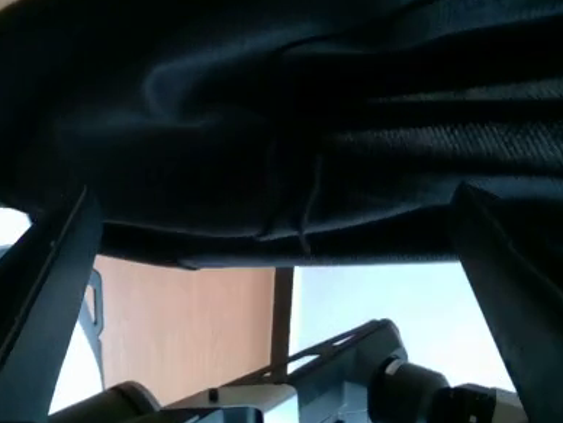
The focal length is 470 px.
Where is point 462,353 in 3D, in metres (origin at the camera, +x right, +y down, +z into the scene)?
(0.529, 0.420, 1.436)

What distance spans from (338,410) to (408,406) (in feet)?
0.263

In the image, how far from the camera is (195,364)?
1.626 m

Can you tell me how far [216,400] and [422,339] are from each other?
1201 mm

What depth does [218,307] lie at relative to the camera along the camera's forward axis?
1664 millimetres

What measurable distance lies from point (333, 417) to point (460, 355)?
1.011 m

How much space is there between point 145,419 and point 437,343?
1.248 meters

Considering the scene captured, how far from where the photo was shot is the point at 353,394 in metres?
0.580

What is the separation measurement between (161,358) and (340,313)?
634 mm

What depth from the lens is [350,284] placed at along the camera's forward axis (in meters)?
1.655

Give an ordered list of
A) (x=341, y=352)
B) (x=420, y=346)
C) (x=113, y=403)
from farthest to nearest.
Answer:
1. (x=420, y=346)
2. (x=341, y=352)
3. (x=113, y=403)

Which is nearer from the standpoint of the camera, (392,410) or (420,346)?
(392,410)

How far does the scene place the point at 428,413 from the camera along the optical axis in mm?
549

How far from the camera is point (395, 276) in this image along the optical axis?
1.532 m

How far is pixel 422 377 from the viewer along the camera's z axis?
567 mm

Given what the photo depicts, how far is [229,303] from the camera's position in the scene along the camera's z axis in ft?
5.572

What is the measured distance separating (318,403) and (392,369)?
112 mm

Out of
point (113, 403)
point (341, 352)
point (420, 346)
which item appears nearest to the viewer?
point (113, 403)

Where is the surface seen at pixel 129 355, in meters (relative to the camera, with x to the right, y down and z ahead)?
(-0.465, 0.439, 1.408)

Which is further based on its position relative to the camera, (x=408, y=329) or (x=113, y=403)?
(x=408, y=329)

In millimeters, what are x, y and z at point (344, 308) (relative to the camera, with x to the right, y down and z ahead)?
(217, 341, 1684)

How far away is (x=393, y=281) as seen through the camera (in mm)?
1548

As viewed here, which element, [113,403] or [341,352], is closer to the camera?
[113,403]
